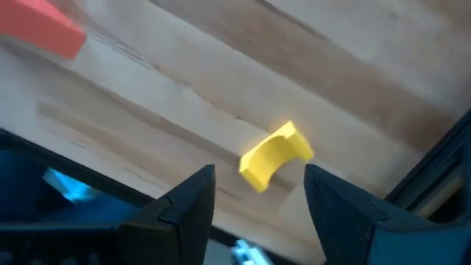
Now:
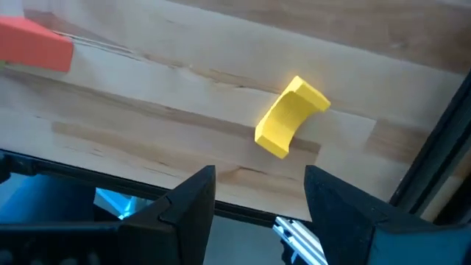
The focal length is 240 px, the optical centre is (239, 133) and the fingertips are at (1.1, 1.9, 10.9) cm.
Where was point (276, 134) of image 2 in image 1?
[259, 169]
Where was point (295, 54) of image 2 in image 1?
[292, 102]
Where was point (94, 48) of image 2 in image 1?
[107, 47]
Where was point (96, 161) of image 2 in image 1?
[75, 151]
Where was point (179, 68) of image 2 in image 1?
[185, 86]
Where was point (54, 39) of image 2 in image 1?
[68, 27]
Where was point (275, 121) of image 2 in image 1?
[261, 156]
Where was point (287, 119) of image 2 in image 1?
[271, 156]
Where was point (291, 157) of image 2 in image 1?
[267, 190]
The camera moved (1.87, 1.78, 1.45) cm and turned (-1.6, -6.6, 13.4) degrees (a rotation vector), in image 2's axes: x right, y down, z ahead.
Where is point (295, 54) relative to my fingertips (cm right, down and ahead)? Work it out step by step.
Match in image 1: (292, 102)
Lens distortion: small
Corrected for the turn = (292, 102) rotated by (1.6, 6.6, -13.4) degrees = (312, 79)
Disparity in y = 79 - 54 = 25 px
Pixels from centre = 79 - 133 = -54 px
Depth = (focal length * move down - pixels from centre * move ahead) / disparity = (240 * 1.78 - (-54) * 1.45) / 25 = (427.2 - (-78.3)) / 25 = 505.5 / 25 = 20.2 cm
Right of the camera = (x - centre x) * depth / focal length = (295 - 239) * 20.2 / 240 = 4.7 cm
Down from the camera = (y - centre y) * depth / focal length = (54 - 133) * 20.2 / 240 = -6.6 cm
Offset = (right, down, depth) - fingertips = (4.7, -6.6, 20.2) - (1.1, 1.9, 10.9) = (3.6, -8.5, 9.3) cm
If I closed now, would that point be between the fingertips? no
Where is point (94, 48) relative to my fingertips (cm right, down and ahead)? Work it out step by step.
Match in image 1: (107, 47)
Lens distortion: small
Corrected for the turn = (107, 47) rotated by (1.6, 6.6, -13.4) degrees = (124, 73)
Disparity in x = 124 - 94 = 30 px
Pixels from centre = 124 - 239 = -115 px
Depth = (focal length * move right - pixels from centre * move ahead) / disparity = (240 * 1.87 - (-115) * 1.45) / 30 = (448.8 - (-166.75)) / 30 = 615.55 / 30 = 20.5 cm
Right of the camera: about -12.6 cm
Down from the camera: about -7.3 cm
Offset = (right, down, depth) - fingertips = (-12.6, -7.3, 20.5) - (1.1, 1.9, 10.9) = (-13.7, -9.2, 9.6) cm
If I closed now, would that point be between the fingertips? no
